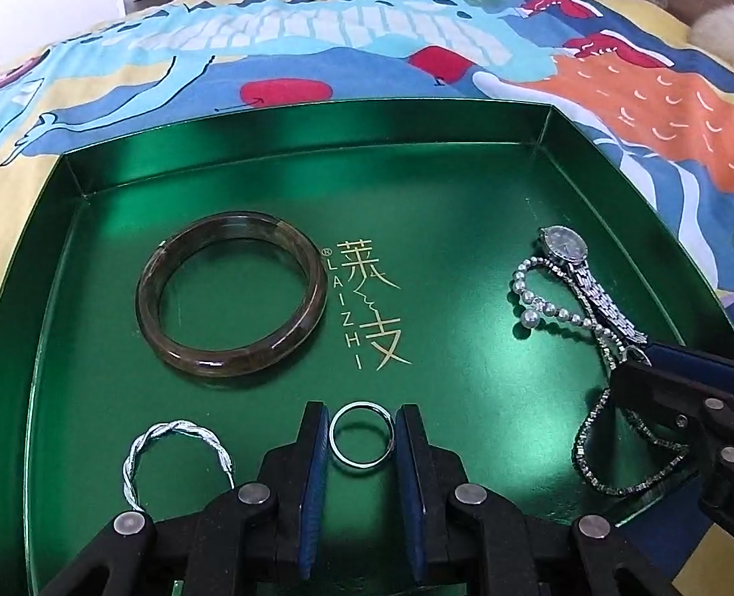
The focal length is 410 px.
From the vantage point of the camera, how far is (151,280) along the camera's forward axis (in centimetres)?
14.5

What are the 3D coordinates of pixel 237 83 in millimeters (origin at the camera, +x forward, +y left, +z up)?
(271, 98, 164)

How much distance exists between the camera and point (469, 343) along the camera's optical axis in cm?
15.1

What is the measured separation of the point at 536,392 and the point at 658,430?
60 millimetres

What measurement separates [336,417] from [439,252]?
87mm

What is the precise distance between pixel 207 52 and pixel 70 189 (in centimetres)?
23.7

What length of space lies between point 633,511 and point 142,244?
0.770 ft

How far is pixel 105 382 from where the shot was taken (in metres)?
0.13

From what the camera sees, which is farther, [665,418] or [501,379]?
[501,379]

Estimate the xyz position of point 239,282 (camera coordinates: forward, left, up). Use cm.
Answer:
(16.0, 5.1, 0.6)

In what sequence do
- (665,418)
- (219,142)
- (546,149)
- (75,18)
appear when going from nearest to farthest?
(665,418) < (219,142) < (546,149) < (75,18)

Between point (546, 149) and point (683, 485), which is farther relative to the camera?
point (546, 149)

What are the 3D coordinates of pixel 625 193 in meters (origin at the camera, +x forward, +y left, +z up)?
(0.185, -0.140, 0.057)

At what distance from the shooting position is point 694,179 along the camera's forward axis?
0.20m

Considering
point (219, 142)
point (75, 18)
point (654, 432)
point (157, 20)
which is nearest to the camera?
point (654, 432)

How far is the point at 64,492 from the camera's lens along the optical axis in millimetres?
102

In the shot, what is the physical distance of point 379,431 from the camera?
0.13 m

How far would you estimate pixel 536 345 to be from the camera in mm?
152

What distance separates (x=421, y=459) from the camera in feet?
0.30

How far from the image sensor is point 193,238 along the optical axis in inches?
6.38

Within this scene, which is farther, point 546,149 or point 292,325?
point 546,149

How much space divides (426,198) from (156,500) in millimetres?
177

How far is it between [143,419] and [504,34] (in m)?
0.53
